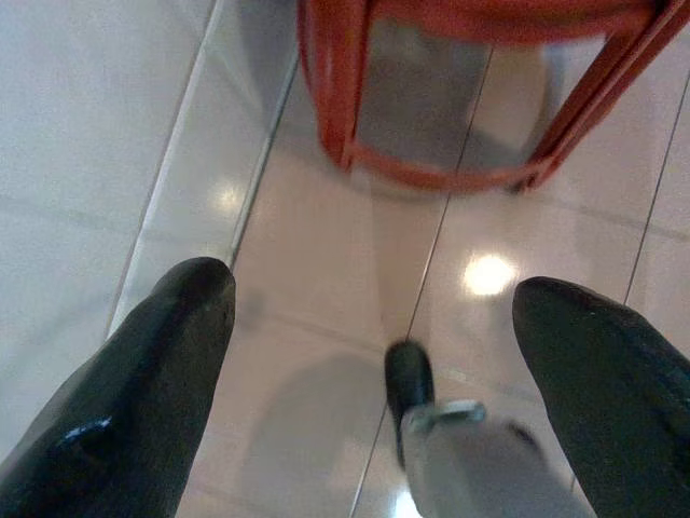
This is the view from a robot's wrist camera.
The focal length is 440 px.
> In three-dimensional space, how far apart are pixel (x=613, y=199) and pixel (x=536, y=54) in cm?
~25.0 centimeters
> I'd like to know the distance between pixel (x=201, y=479) and pixel (x=372, y=286). Give it in cm.
~39.0 centimeters
> depth of pixel (x=536, y=54)
Give it in cm.
~66.9 centimeters
> Is the distance from the camera to pixel (x=201, y=479) smaller than the distance from the camera to pixel (x=179, y=465)? Reply YES or NO.
NO
> Would you say pixel (x=372, y=286) lies more than 100 centimeters from where the camera is? Reply YES or NO.
NO
> Work out how far pixel (x=582, y=239) is from the camera's viewpoint. Give it in cm.
~66.2 centimeters
